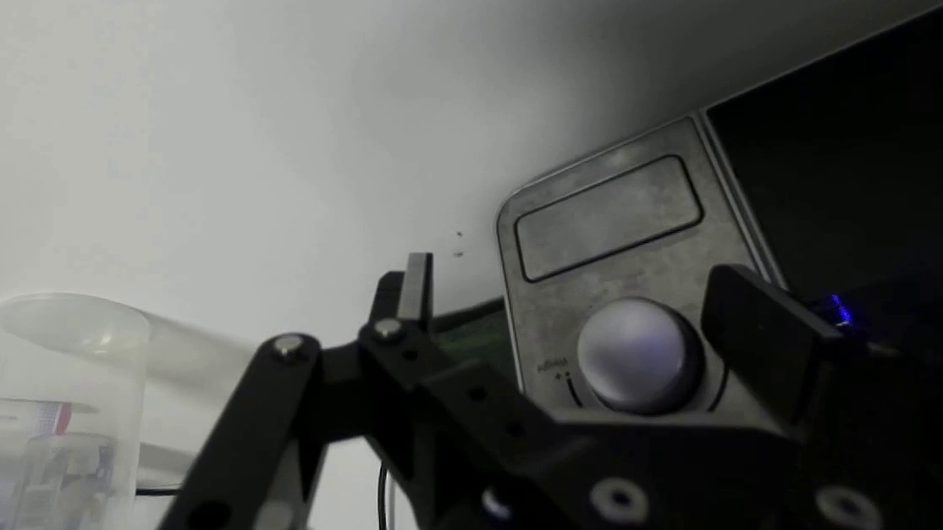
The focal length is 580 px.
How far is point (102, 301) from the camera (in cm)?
28.8
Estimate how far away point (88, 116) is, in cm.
18.6
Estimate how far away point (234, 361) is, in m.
0.37
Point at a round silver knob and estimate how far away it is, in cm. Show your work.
Location: (639, 346)
Edge pixels: (577, 356), (703, 356)
Size in pixels = 703 - 577 = 126 px
Physical size: about 3.3 cm
Depth = focal length * physical size / size in pixels = 580 * 3.3 / 126 = 15.2 cm
